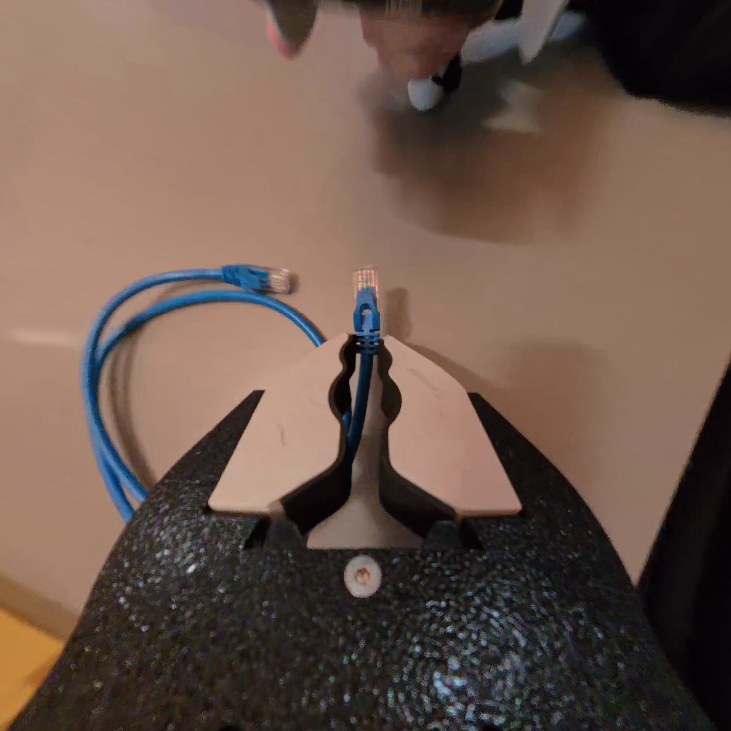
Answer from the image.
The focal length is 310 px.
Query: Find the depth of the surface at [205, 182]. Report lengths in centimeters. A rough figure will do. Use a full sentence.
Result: The range from the camera to the surface at [205, 182] is 19 centimeters.
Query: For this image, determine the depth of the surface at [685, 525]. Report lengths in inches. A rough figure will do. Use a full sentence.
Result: From the lens, the surface at [685, 525] is about 6 inches away.
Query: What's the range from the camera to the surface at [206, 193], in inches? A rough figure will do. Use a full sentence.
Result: The camera sees the surface at [206, 193] at a depth of 8 inches.
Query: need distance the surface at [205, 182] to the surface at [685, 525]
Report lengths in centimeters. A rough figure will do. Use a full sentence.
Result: The estimated distance from the surface at [685, 525] to the surface at [205, 182] is 34 centimeters.
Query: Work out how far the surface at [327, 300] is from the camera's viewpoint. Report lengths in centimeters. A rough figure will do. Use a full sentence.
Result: Measured from the camera, the surface at [327, 300] is 18 centimeters away.
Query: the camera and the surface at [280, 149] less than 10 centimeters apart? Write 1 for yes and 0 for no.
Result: 0
